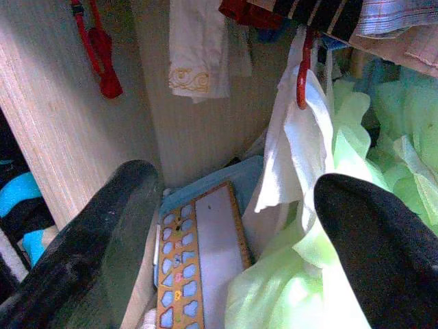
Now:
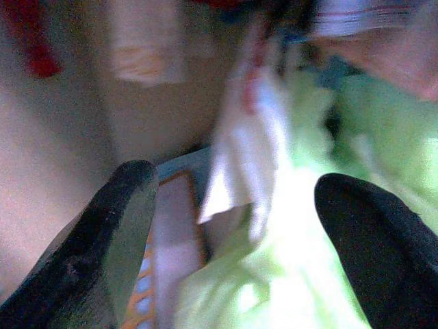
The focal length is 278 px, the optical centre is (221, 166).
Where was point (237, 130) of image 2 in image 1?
[286, 127]
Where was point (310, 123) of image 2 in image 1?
[351, 123]
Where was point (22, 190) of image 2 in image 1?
[93, 194]
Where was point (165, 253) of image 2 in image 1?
[211, 260]
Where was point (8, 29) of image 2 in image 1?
[88, 60]
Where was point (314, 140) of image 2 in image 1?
[356, 138]
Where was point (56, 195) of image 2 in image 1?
hidden
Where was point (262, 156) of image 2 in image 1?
[309, 149]
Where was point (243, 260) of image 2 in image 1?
[294, 248]
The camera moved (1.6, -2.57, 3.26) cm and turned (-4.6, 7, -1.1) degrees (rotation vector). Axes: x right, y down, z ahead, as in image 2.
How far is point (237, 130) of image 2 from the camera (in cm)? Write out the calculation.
Match in image 1: (286, 127)
Lens distortion: small
With the camera's turn undone = (286, 127) rotated by (4.6, -7, 1.1) degrees = (253, 106)
Disparity in y = 106 - 130 = -24 px
Pixels from centre = 106 - 166 = -60 px
Depth = (focal length * move down - pixels from centre * move ahead) / disparity = (278 * (-2.57) - (-60) * 3.26) / (-24) = (-714.46 - (-195.6)) / (-24) = -518.86 / (-24) = 21.6 cm
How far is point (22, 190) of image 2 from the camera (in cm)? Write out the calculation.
Match in image 1: (93, 194)
Lens distortion: small
With the camera's turn undone = (93, 194) rotated by (4.6, -7, 1.1) degrees = (50, 170)
Disparity in x = 50 - 22 = 28 px
Pixels from centre = 50 - 221 = -171 px
Depth = (focal length * move right - pixels from centre * move ahead) / disparity = (278 * 1.6 - (-171) * 3.26) / 28 = (444.8 - (-557.46)) / 28 = 1002.26 / 28 = 35.8 cm
